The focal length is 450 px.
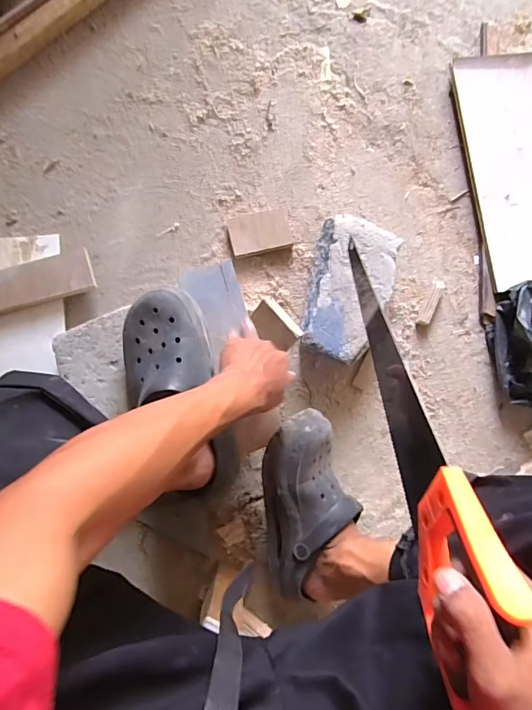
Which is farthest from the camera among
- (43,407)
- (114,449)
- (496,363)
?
(496,363)

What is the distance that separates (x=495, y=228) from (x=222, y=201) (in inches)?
17.62

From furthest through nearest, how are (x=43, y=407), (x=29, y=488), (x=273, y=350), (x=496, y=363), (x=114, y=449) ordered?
(x=496, y=363), (x=273, y=350), (x=43, y=407), (x=114, y=449), (x=29, y=488)

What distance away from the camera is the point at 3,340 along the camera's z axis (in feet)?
2.22

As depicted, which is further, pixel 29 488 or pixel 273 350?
pixel 273 350

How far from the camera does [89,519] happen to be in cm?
26.3

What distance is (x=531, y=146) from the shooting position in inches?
29.36

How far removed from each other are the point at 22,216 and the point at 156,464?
584mm

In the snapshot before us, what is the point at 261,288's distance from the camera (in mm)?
720

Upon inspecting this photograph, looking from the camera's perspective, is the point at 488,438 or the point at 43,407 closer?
the point at 43,407

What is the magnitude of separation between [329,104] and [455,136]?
22.0cm

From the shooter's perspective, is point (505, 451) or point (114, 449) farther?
point (505, 451)

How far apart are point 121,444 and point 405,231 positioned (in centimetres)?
61.2

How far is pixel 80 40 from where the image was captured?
0.75 metres

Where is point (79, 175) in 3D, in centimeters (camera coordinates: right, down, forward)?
(-30.2, -29.1, 72.2)

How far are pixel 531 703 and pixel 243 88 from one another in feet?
2.73

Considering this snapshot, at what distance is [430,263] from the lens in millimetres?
741

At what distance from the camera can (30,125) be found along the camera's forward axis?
28.59 inches

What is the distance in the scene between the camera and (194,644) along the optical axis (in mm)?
368

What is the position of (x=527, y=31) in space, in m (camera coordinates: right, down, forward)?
(0.458, -0.566, 0.780)

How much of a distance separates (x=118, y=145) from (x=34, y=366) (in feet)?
1.25

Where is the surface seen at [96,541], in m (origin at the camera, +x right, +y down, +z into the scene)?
(-0.106, 0.116, 0.279)

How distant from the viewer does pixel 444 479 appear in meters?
0.32
